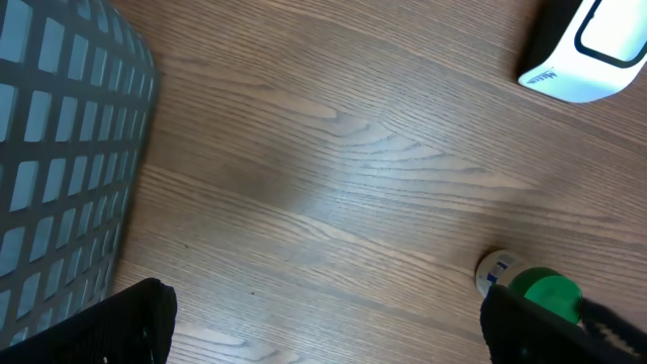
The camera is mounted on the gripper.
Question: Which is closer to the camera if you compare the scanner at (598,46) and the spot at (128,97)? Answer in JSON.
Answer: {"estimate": "spot at (128,97)"}

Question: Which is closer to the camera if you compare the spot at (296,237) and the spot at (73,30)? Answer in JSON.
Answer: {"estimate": "spot at (73,30)"}

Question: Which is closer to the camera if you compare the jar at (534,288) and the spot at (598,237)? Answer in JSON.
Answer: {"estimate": "jar at (534,288)"}

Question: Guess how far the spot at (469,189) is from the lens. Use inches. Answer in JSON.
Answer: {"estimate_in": 15.1}

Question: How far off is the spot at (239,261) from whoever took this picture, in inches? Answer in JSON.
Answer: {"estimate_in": 14.6}

